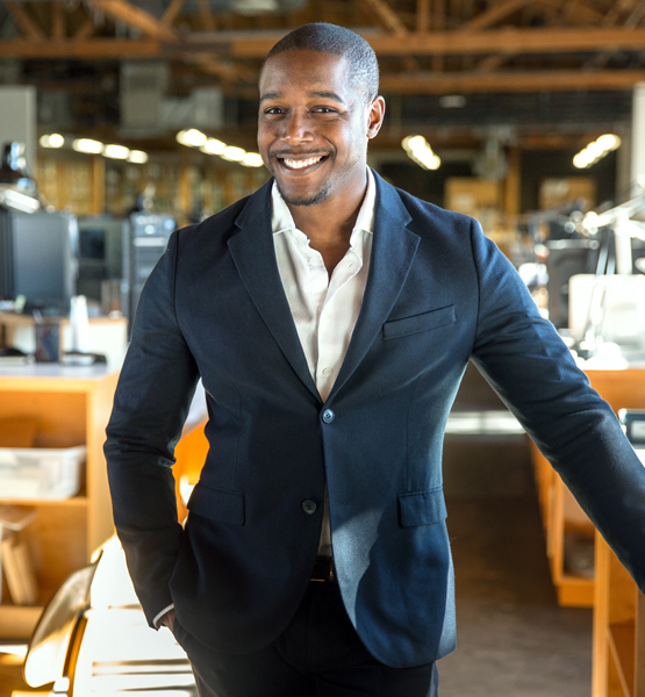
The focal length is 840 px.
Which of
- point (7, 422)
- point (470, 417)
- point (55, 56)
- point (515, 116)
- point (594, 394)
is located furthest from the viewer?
point (515, 116)

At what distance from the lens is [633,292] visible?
3645 millimetres

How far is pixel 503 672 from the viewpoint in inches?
114

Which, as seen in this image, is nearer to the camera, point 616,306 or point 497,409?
point 616,306

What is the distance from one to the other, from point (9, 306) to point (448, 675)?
3.08 metres

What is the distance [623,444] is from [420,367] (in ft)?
1.00

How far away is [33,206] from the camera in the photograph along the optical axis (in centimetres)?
553

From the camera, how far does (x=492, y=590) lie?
360 cm

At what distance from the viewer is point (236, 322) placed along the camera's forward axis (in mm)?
1213

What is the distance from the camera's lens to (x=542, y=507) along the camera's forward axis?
185 inches

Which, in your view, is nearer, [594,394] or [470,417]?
[594,394]

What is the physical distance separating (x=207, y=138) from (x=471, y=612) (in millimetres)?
12170

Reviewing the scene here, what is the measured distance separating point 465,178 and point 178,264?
70.5 feet

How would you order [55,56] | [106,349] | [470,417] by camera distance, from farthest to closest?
[55,56] → [470,417] → [106,349]

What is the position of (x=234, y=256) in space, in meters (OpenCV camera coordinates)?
(-0.13, -0.14, 1.25)

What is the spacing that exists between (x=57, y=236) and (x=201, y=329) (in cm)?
339

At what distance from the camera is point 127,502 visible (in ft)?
4.32

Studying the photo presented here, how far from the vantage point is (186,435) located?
2582 mm

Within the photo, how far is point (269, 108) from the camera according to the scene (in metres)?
1.21

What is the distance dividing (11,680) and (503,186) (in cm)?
2001

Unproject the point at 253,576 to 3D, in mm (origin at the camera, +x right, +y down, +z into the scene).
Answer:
(-101, 335, 1229)

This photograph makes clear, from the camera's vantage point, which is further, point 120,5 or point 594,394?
point 120,5

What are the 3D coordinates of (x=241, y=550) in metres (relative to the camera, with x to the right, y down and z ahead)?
(-0.12, 0.30, 1.24)
